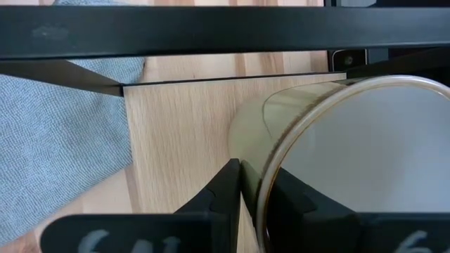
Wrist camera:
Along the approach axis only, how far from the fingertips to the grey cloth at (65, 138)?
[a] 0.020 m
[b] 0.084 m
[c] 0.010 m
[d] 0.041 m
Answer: [b] 0.084 m
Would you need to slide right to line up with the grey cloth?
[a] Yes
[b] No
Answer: [b] No
